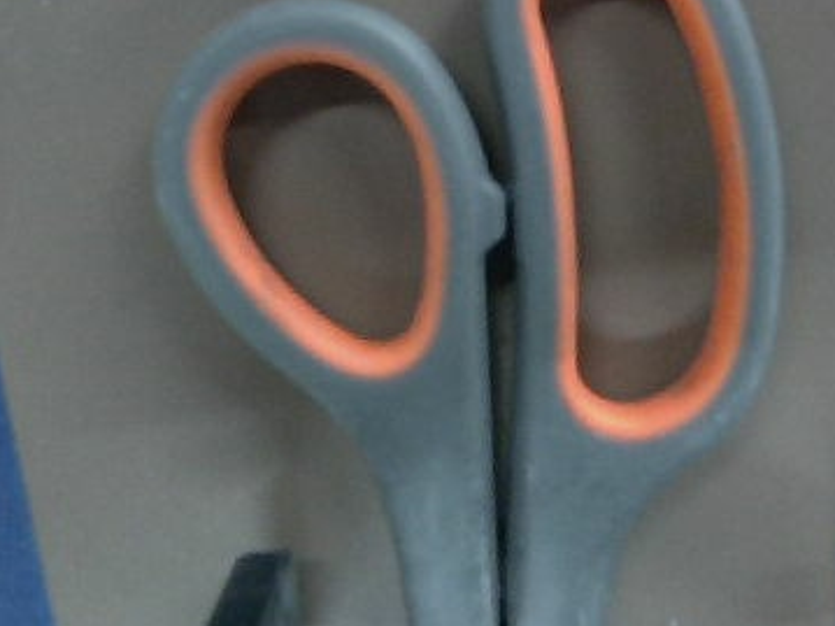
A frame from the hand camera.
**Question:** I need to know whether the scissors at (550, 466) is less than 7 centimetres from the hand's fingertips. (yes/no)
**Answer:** Yes

